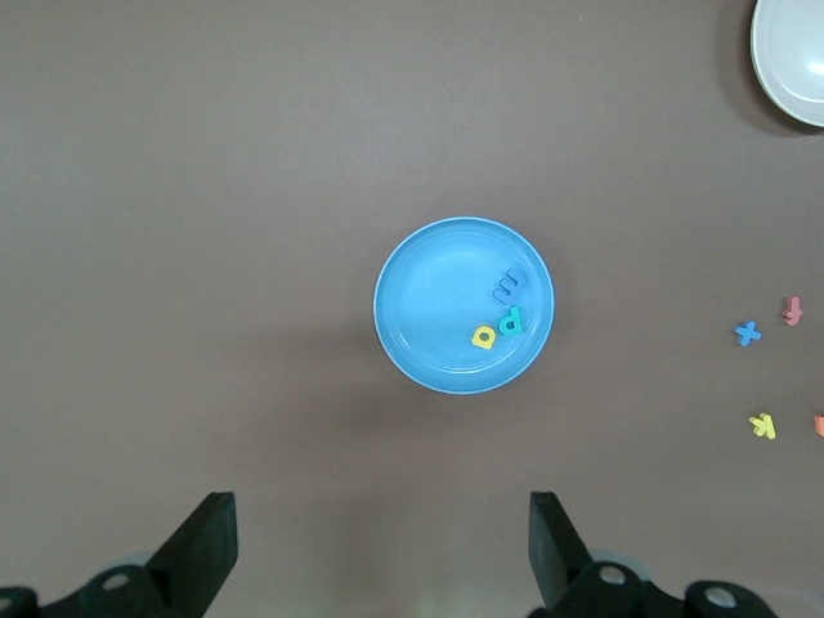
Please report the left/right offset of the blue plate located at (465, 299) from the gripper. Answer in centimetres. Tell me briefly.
Looks like 6.5 cm to the right.
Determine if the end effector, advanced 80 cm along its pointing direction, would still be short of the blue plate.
No
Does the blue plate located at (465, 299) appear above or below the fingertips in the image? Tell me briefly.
The blue plate located at (465, 299) appears above the fingertips in the image.
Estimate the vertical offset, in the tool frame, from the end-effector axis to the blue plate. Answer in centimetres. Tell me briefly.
4.4 cm up.
